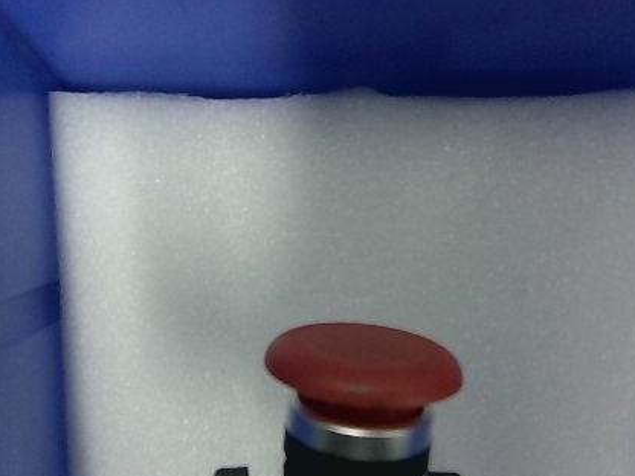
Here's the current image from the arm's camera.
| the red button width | 1.5 in |
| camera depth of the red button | 5.6 in |
